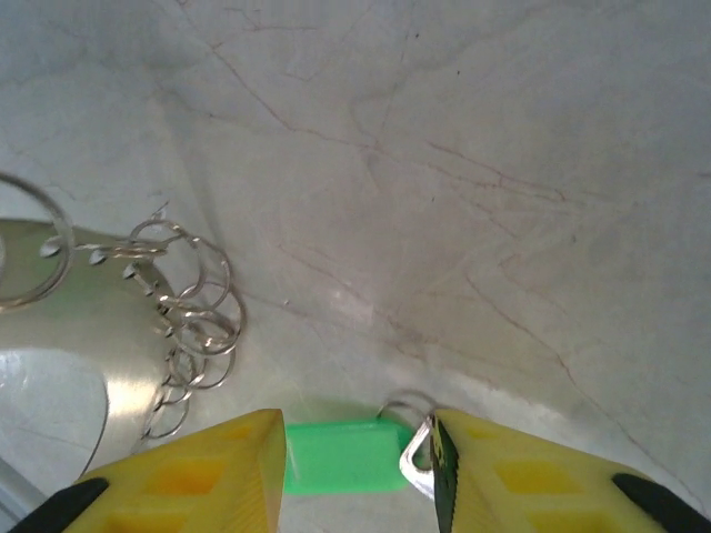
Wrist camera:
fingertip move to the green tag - 0.5 centimetres left, 3.0 centimetres down, 1.8 centimetres forward
